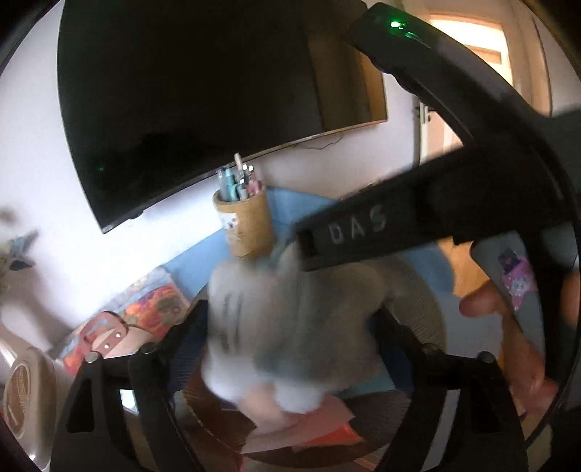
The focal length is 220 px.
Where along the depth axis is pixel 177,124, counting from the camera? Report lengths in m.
0.275

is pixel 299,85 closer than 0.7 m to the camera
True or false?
True.

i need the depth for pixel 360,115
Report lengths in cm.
57.4

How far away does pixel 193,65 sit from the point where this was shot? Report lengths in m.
0.247

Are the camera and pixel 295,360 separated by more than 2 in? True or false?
True.

